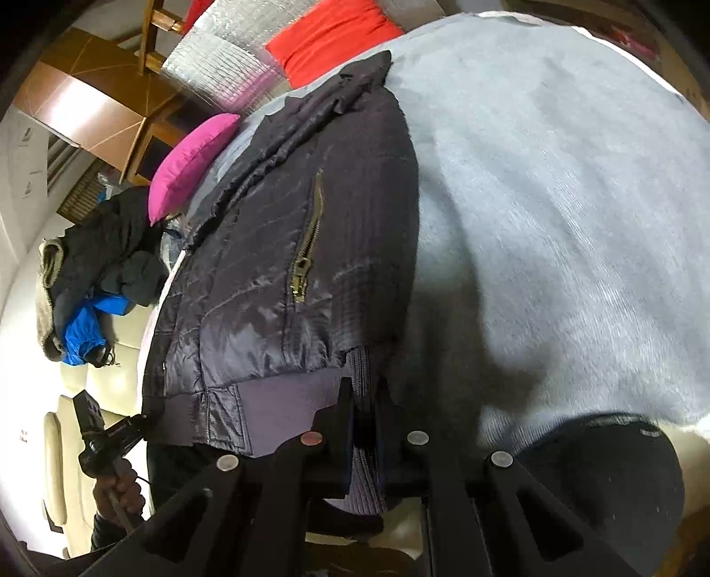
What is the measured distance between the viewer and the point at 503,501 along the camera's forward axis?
2.03 inches

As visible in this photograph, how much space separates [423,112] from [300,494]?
29.1 centimetres

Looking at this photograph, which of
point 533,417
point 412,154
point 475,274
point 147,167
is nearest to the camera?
point 533,417

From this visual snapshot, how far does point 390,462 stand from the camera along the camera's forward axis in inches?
2.75

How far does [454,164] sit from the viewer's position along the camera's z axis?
0.166 metres

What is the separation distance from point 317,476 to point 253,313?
0.154m

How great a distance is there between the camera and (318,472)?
70 millimetres

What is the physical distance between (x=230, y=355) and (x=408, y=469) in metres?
0.180

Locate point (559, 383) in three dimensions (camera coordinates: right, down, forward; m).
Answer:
(0.094, 0.033, 0.101)

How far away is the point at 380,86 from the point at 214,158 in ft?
2.177

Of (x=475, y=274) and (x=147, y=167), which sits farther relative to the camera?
(x=147, y=167)

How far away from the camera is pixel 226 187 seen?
0.368 meters

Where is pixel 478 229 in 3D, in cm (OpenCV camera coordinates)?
(7.2, -5.0, 14.8)

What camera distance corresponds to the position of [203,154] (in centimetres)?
62.3

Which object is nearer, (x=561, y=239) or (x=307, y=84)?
(x=561, y=239)

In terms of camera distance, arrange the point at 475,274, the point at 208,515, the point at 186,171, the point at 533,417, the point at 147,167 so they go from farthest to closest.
the point at 147,167, the point at 186,171, the point at 475,274, the point at 533,417, the point at 208,515

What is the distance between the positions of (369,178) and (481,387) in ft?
0.478

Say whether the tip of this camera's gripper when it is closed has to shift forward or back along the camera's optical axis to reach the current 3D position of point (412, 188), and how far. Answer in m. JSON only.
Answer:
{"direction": "forward", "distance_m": 0.043}

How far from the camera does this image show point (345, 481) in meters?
0.067

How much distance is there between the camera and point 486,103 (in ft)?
0.533

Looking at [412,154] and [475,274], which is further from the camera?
[412,154]

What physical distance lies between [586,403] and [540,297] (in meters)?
0.059

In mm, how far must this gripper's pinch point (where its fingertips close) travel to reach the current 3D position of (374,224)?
90

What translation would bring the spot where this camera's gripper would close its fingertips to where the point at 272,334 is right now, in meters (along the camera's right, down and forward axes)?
(-0.058, -0.022, 0.048)

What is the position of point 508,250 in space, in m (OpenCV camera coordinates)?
(0.083, -0.035, 0.134)

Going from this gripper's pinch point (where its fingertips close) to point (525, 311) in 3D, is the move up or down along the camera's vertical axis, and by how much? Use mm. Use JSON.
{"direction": "up", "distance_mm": 37}

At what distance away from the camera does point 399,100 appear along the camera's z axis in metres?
0.242
